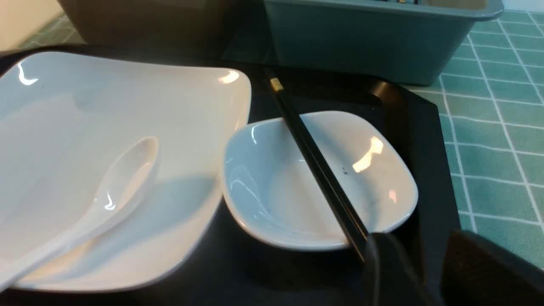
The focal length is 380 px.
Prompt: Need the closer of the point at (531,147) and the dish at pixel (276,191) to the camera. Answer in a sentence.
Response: Between the dish at pixel (276,191) and the point at (531,147), the nearer to the camera turns out to be the dish at pixel (276,191).

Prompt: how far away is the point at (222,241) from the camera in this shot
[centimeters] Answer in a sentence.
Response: The distance between the lens and the point at (222,241) is 25.7 centimeters.

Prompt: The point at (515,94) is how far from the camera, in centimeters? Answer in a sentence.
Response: The depth of the point at (515,94) is 39.1 centimeters.

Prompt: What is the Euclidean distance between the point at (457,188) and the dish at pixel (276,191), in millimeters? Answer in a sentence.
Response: Going straight from the point at (457,188) to the dish at pixel (276,191) covers 141 millimeters.

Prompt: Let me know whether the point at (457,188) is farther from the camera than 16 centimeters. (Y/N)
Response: Y

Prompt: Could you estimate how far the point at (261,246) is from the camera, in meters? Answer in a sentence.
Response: The point at (261,246) has a depth from the camera of 0.254 meters.

